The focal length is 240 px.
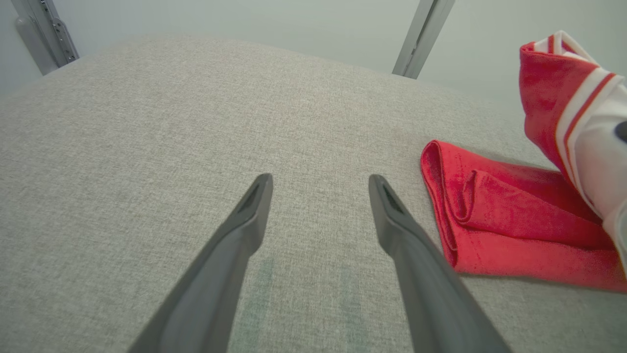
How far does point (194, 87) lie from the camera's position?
0.248 meters

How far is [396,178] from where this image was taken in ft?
0.668

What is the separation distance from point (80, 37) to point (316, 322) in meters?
0.991

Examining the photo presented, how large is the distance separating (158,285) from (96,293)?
0.030 m

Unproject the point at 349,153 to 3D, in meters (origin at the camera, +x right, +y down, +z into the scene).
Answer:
(0.031, -0.013, 0.215)

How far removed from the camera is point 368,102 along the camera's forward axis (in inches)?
11.21

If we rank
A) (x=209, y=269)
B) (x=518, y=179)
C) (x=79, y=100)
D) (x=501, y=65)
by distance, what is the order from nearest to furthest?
1. (x=209, y=269)
2. (x=518, y=179)
3. (x=79, y=100)
4. (x=501, y=65)

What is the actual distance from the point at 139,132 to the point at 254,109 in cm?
10.0

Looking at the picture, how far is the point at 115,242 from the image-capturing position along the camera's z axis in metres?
0.133

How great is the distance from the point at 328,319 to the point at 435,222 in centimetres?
10.8

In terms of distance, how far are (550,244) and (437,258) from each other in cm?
16.8

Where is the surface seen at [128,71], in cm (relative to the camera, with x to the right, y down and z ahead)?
(-21.1, -10.8, 25.8)

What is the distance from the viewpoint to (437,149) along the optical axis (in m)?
0.207

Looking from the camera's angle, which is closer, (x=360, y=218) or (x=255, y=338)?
(x=255, y=338)

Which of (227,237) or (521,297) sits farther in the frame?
(521,297)

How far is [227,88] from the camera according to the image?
257mm

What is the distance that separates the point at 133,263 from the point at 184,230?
31mm

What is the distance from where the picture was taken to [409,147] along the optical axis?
0.236 metres

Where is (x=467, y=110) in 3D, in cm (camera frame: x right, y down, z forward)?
(20.9, -7.9, 32.5)

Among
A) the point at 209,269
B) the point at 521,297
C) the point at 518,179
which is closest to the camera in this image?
the point at 209,269

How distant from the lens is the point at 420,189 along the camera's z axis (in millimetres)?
199

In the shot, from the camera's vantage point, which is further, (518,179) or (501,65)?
(501,65)

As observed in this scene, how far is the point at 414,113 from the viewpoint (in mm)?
287
